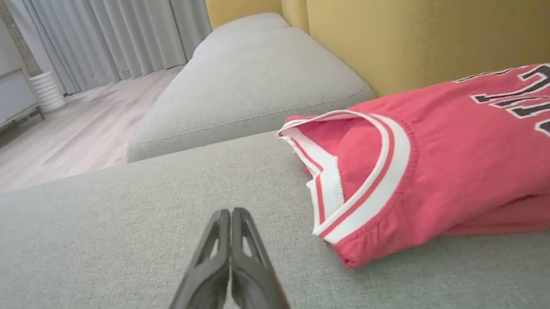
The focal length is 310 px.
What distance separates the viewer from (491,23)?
51.7 cm

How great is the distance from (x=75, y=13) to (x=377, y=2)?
12.706 ft

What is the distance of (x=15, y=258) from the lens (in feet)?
0.853

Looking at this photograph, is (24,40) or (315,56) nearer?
(315,56)

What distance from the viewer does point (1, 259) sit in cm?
26.2

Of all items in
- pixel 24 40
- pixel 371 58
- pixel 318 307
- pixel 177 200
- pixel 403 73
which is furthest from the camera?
pixel 24 40

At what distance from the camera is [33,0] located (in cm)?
323.7

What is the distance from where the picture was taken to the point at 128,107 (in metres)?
2.403

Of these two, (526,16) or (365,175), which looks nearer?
(365,175)

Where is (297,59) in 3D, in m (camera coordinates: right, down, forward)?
(0.054, -0.248, 0.861)

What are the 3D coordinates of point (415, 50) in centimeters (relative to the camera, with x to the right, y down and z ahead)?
(23.0, -17.0, 57.0)

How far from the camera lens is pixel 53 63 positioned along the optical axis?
3543mm

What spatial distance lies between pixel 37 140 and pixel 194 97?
2.150 metres

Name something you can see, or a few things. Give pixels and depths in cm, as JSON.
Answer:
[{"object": "garment", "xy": [462, 157], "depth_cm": 20.9}]

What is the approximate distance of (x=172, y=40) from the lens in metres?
3.605

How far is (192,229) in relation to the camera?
25.7 cm

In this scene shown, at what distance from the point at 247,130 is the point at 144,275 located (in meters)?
0.449

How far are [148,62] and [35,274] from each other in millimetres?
3880
